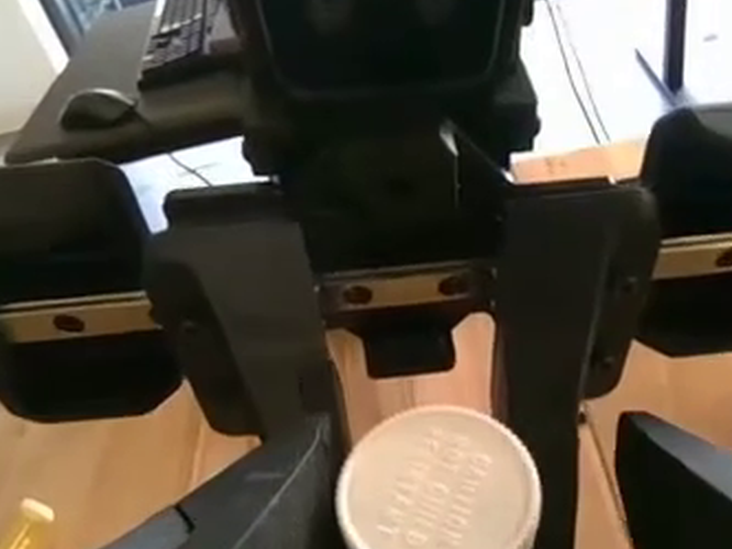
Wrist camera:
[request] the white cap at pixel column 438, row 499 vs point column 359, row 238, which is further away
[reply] Point column 359, row 238.
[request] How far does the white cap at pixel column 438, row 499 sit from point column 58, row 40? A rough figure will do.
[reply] Around 149 inches.
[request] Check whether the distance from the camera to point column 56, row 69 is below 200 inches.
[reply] Yes.
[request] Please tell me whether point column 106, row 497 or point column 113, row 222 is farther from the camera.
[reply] Point column 106, row 497.
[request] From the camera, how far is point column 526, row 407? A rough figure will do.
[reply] Around 5 inches.
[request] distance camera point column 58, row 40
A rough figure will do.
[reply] Around 135 inches.
